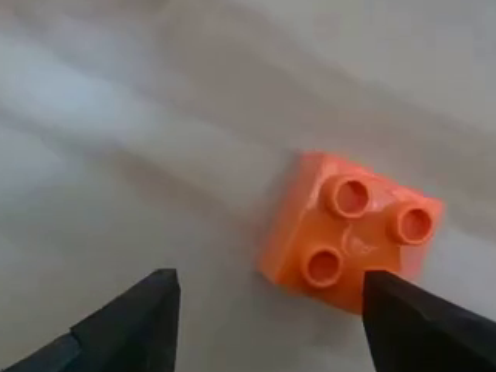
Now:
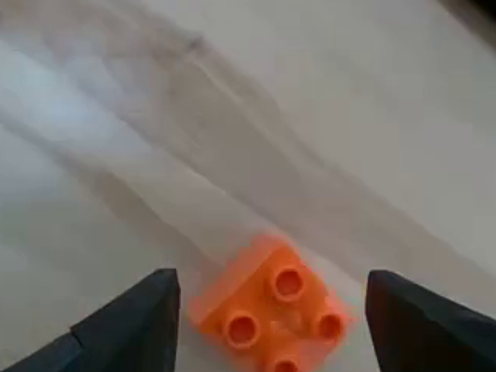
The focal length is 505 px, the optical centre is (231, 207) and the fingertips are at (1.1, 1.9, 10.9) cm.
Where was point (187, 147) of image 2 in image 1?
[194, 97]
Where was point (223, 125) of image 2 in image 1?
[232, 66]
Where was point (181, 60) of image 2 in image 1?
[169, 3]
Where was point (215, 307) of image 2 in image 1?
[286, 254]
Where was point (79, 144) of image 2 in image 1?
[78, 122]
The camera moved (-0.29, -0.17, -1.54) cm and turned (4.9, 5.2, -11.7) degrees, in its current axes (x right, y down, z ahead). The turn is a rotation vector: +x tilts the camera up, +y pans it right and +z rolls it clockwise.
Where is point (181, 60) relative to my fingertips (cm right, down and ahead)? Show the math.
In image 1: (169, 3)
Lens distortion: small, but the point shifts too little to triangulate reliably
Depth by eye ≈ 13.8 cm
Right of the camera = (x - centre x) × depth / focal length = (181 - 231) × 13.8 / 505 = -1.4 cm
Down from the camera = (y - centre y) × depth / focal length = (60 - 207) × 13.8 / 505 = -4.0 cm
Offset = (right, down, depth) - fingertips = (-1.4, -4.0, 13.8) - (1.1, 1.9, 10.9) = (-2.5, -5.9, 2.9) cm
Between the fingers? no
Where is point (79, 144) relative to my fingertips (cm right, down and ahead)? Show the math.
In image 1: (78, 122)
Lens distortion: small
Corrected for the turn = (78, 122) rotated by (-4.9, -5.2, 11.7) degrees = (46, 129)
Disparity in x = 46 - 79 = -33 px
Pixels from centre = 46 - 231 = -185 px
Depth = (focal length × move right - pixels from centre × move ahead) / disparity = (505 × (-0.29) - (-185) × (-1.54)) / (-33) = (-146.45 - 284.9) / (-33) = -431.35 / (-33) = 13.1 cm
Right of the camera = (x - centre x) × depth / focal length = (79 - 231) × 13.1 / 505 = -3.9 cm
Down from the camera = (y - centre y) × depth / focal length = (144 - 207) × 13.1 / 505 = -1.6 cm
Offset = (right, down, depth) - fingertips = (-3.9, -1.6, 13.1) - (1.1, 1.9, 10.9) = (-5.0, -3.5, 2.2) cm
Between the fingers? no
